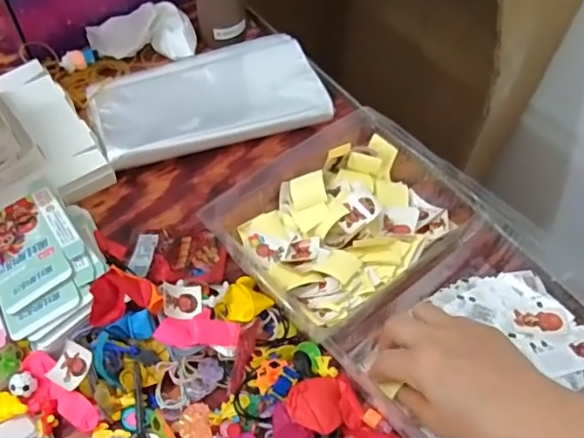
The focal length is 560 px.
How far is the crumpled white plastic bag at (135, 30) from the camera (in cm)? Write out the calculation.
Endpoints: (86, 30), (195, 31)
True span: about 13.1 cm
Apparent span = sqrt((195 - 86)^2 + (31 - 30)^2) = 109 px
Depth = focal length * true span / apparent span = 560 * 13.1 / 109 = 67.3 cm
